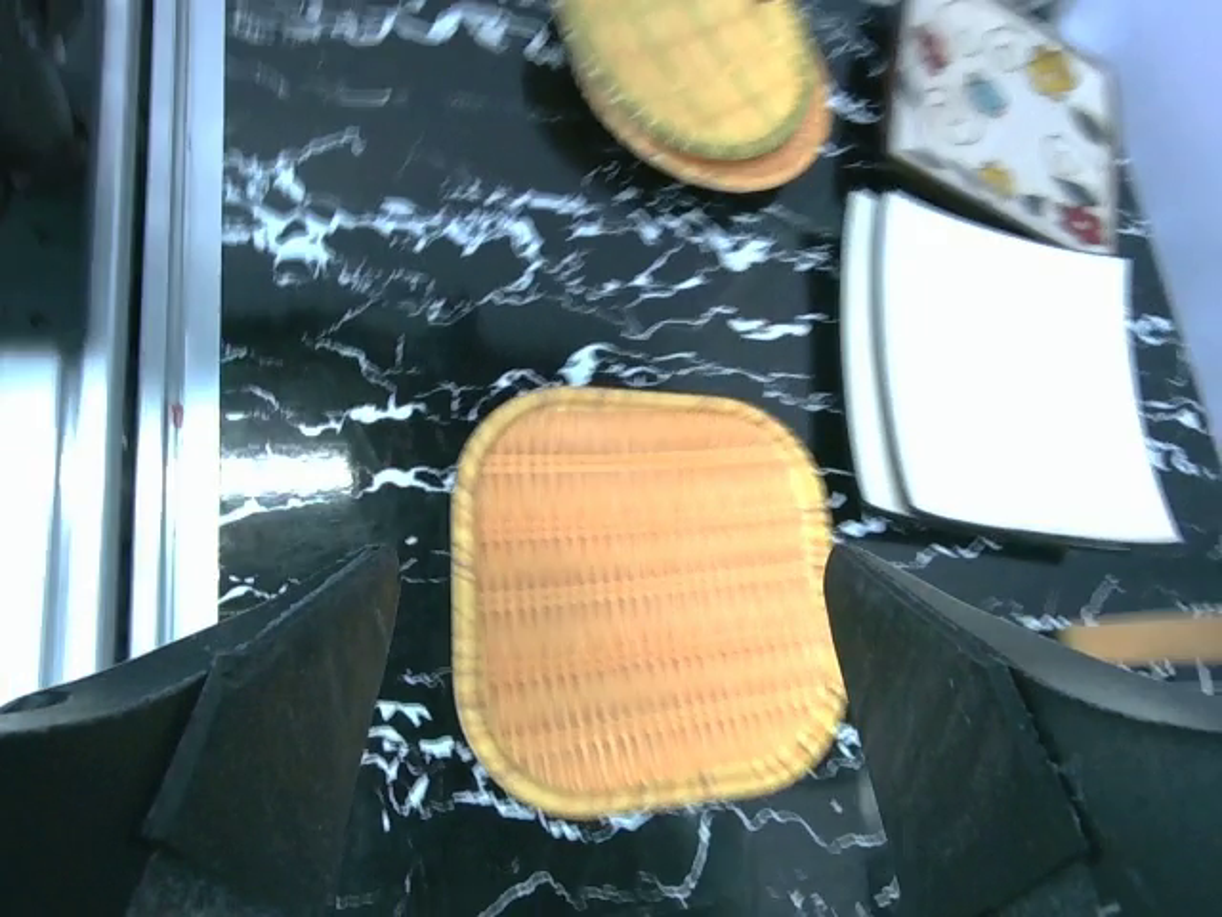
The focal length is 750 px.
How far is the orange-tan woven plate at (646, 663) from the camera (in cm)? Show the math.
Real size ≈ 19.8 cm
Edge pixels: (624, 391), (658, 806)
Size in the image = √((658 − 624)² + (806 − 391)²) = 416 px
Distance = focal length × real size ÷ size in the image = 750 × 19.8 ÷ 416 = 35.7 cm
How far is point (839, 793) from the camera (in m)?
0.395
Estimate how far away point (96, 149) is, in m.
0.345
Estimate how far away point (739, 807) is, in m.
0.373
